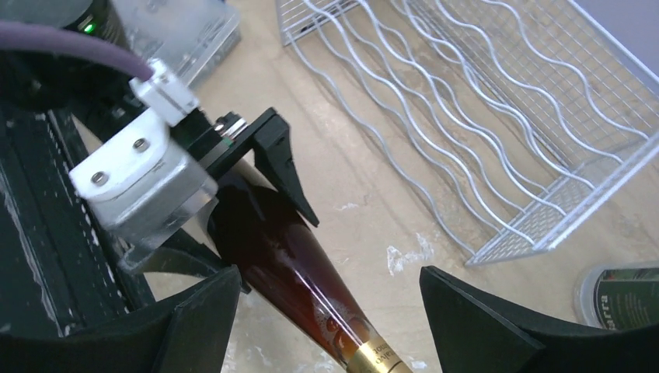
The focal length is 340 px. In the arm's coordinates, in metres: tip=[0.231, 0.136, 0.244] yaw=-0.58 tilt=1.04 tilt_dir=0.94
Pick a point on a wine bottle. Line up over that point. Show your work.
Wine bottle: pixel (259, 232)
Going straight down, the gripper lands at: (320, 281)
Offset right in the picture ≈ -0.045 m
Offset up in the picture ≈ 0.036 m
Picture right, in the arm's axes = (cos(yaw), sin(yaw)) = (cos(-0.58), sin(-0.58)) = (0.836, -0.548)
Picture up, in the arm's axes = (-sin(yaw), cos(yaw)) = (0.548, 0.836)
Move = offset right × picture right + offset up × picture up = -0.045 × (0.836, -0.548) + 0.036 × (0.548, 0.836) = (-0.018, 0.055) m
Goal = tip + move = (0.231, 0.136) + (-0.018, 0.055) = (0.213, 0.191) m
Length of the move = √((-0.018)² + 0.055²) = 0.058 m
Lined up to begin with (within 0.02 m)? 0.058 ≥ 0.02, so no
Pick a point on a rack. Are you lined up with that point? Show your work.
Rack: pixel (563, 139)
Going straight down, the gripper lands at: (320, 281)
Offset right in the picture ≈ 0.330 m
Offset up in the picture ≈ 0.185 m
Picture right, in the arm's axes = (cos(yaw), sin(yaw)) = (cos(-0.58), sin(-0.58)) = (0.836, -0.548)
Picture up, in the arm's axes = (-sin(yaw), cos(yaw)) = (0.548, 0.836)
Move = offset right × picture right + offset up × picture up = 0.330 × (0.836, -0.548) + 0.185 × (0.548, 0.836) = (0.377, -0.026) m
Goal = tip + move = (0.231, 0.136) + (0.377, -0.026) = (0.608, 0.110) m
Length of the move = √(0.377² + (-0.026)²) = 0.378 m
Lined up (within 0.02 m)? 0.378 ≥ 0.02, so no
